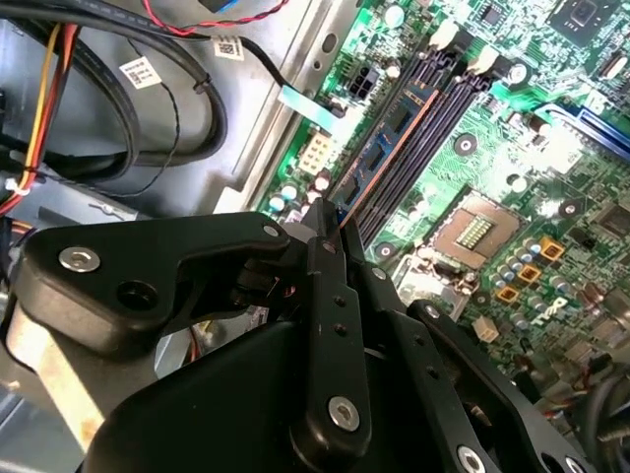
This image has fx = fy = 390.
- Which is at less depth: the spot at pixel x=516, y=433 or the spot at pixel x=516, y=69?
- The spot at pixel x=516, y=433.
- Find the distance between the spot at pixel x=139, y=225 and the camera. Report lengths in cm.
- Around 8.3 cm.
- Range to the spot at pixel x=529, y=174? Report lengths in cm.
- Around 21.1 cm.
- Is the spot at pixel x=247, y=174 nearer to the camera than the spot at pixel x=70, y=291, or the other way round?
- The spot at pixel x=70, y=291.
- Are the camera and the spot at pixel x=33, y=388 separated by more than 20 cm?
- No.
